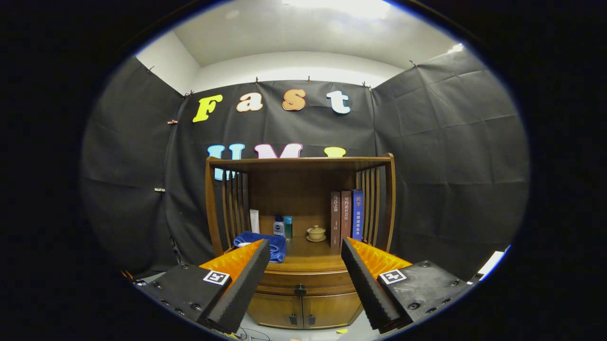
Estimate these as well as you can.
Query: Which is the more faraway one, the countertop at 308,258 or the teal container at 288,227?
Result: The more distant is the teal container.
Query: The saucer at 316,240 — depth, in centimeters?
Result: I'd say 62.9 centimeters.
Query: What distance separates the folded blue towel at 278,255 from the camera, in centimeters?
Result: Maybe 45.9 centimeters.
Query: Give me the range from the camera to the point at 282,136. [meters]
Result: Looks like 1.117 meters.
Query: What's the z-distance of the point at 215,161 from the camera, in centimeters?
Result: Somewhere near 39.8 centimeters.
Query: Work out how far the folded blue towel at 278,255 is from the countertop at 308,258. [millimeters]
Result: 107 millimeters or so.
